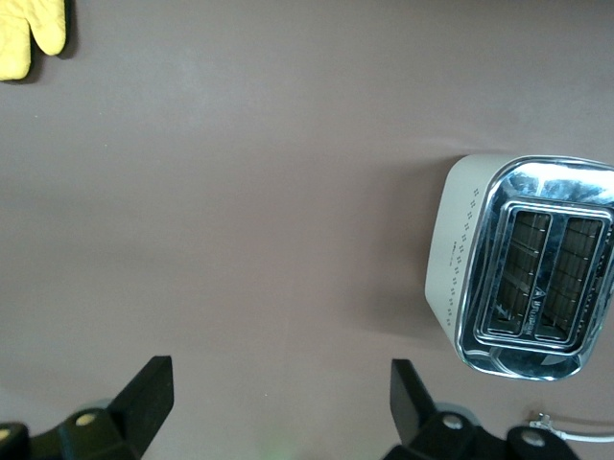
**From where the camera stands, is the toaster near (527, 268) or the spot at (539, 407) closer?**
the toaster near (527, 268)

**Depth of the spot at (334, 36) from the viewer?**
20.5in

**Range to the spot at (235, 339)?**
25.1in

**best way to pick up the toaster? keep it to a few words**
Unplug, let cool, grip the sides

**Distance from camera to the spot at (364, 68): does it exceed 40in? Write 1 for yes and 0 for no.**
0

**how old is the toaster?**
The photo can't show the toaster's age.

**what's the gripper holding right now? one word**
Nothing

